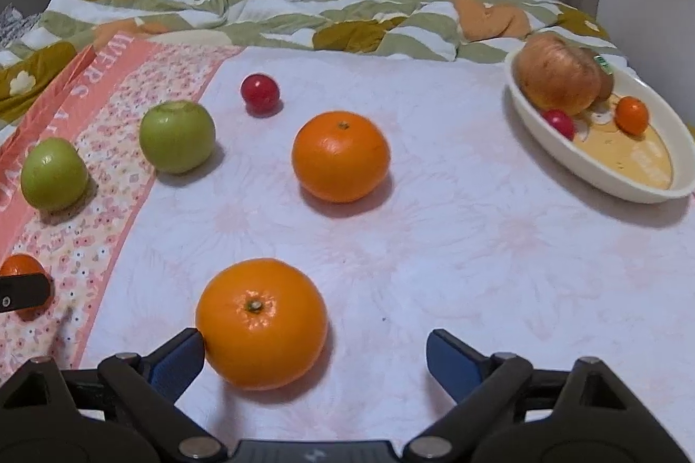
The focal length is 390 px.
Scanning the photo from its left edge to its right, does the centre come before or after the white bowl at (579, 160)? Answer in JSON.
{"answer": "before"}
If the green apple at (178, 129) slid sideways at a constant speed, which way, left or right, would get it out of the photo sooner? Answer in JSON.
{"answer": "left"}
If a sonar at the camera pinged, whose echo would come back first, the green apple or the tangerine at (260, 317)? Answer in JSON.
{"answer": "the tangerine"}
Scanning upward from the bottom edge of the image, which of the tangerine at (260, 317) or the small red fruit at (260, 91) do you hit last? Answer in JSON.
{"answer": "the small red fruit"}
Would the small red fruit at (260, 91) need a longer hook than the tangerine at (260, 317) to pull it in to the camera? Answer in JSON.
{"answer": "yes"}
